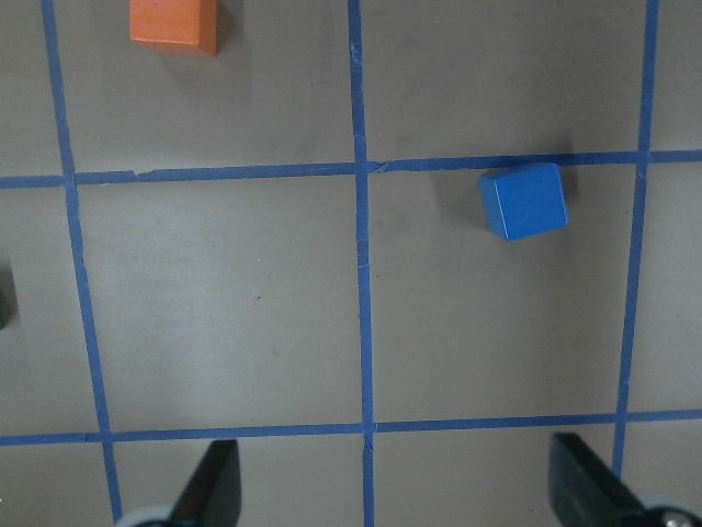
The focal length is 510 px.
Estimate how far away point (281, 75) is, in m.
0.41
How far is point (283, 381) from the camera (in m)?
0.47
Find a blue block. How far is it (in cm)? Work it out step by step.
Location: (522, 197)
Edge pixels: (485, 210), (562, 193)
Size in pixels = √((562 - 485)² + (210 - 193)²) = 79 px
Physical size ≈ 6.1 cm
Depth = focal length × physical size / size in pixels = 510 × 6.1 / 79 = 39.4 cm
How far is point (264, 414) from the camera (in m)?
0.47
